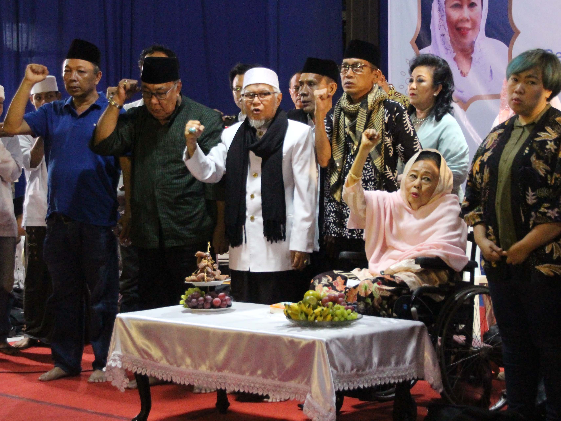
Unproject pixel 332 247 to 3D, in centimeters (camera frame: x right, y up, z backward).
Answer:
(27, -19, -364)

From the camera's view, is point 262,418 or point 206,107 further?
point 206,107

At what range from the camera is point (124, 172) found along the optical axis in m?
3.83

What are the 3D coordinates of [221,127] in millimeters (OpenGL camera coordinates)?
(-322, 453, -3824)

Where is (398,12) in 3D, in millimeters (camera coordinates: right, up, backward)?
(848, 1416, -5038)

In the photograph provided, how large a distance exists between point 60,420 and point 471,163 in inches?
108

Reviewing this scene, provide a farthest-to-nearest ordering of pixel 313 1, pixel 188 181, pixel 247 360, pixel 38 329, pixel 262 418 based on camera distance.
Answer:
pixel 313 1, pixel 38 329, pixel 188 181, pixel 262 418, pixel 247 360

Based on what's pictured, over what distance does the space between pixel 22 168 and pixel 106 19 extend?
2.01 m

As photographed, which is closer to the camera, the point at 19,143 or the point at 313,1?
the point at 19,143

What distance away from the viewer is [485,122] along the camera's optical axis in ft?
15.2

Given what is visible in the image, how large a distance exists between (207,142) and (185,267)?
2.21 feet

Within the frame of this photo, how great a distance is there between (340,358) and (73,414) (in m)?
1.44

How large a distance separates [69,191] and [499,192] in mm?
2235

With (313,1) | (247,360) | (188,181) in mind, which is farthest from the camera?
(313,1)

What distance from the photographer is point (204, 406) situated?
130 inches

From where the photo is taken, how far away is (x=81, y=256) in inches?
151

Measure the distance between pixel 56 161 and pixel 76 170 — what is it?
0.43 feet

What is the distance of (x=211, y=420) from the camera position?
3079mm

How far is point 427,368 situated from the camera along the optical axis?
2636 mm

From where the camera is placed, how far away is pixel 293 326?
8.49 feet

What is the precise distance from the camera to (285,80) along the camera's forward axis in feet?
20.0

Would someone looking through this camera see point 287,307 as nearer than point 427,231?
Yes

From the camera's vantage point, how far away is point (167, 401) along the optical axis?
339cm
